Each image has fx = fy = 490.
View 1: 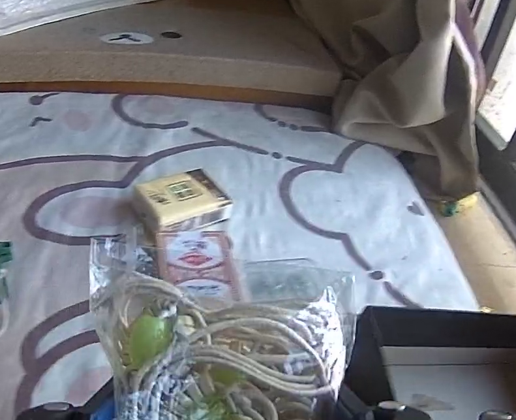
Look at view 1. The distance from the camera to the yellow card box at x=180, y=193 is 16.6 in.
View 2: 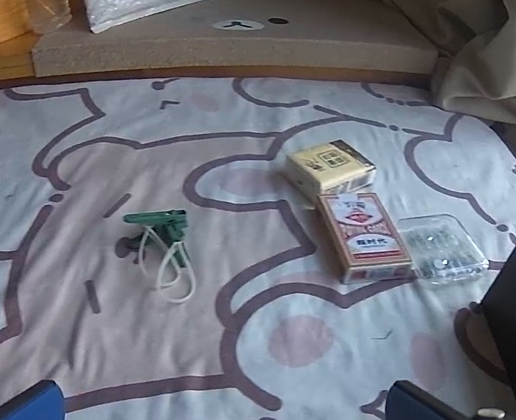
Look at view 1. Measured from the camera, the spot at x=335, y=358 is 5.0 in away.
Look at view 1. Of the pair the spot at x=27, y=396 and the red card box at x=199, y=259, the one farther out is the red card box at x=199, y=259.
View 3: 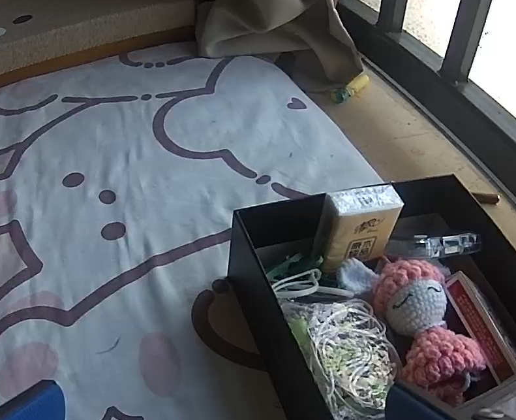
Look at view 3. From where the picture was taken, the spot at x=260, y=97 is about 21.9 in away.
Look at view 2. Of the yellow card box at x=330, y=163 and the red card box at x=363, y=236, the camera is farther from the yellow card box.
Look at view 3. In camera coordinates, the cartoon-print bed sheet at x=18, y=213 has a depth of 15.8 in.
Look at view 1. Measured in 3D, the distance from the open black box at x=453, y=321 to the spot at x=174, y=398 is 11.0 in.
